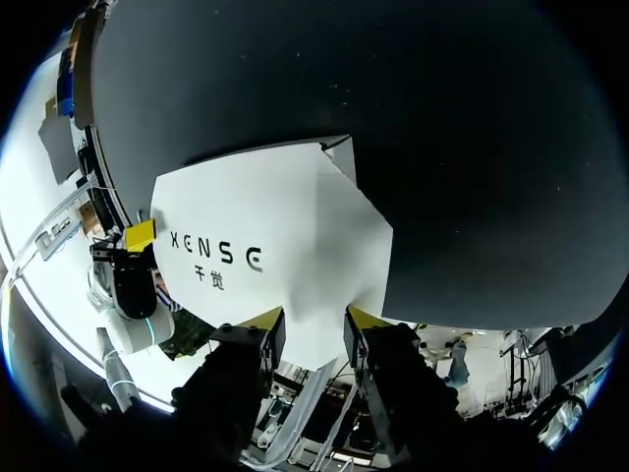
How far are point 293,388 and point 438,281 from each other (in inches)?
46.88

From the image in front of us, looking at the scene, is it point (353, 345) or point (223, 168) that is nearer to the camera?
point (353, 345)

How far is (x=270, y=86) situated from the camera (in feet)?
0.368

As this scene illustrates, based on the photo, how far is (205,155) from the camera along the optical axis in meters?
0.173

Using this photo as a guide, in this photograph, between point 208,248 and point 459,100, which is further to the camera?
point 208,248

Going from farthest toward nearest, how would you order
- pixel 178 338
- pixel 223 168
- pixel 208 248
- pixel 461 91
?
pixel 178 338 > pixel 208 248 > pixel 223 168 > pixel 461 91

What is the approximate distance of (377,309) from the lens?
0.111 m

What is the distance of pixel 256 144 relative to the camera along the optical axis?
14.5 cm

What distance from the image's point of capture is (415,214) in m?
0.127

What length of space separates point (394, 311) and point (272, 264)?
141mm

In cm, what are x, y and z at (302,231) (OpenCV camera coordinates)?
(-0.8, -0.3, 10.5)

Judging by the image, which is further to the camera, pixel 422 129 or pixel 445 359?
pixel 445 359

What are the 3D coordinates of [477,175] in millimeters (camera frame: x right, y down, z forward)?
(96, -37, 93)

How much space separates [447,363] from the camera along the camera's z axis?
1.356 meters

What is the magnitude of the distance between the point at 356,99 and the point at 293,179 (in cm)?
6.2

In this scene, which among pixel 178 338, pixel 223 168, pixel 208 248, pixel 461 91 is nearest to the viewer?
pixel 461 91

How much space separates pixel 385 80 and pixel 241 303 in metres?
0.174

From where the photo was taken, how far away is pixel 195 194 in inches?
5.46

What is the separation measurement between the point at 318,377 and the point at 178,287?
807 mm

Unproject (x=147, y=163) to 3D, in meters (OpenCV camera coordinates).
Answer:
(-0.268, -0.116, 0.230)

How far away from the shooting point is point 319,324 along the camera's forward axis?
11.5 centimetres

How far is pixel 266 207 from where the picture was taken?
0.109 metres

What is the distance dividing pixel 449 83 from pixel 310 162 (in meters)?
0.093
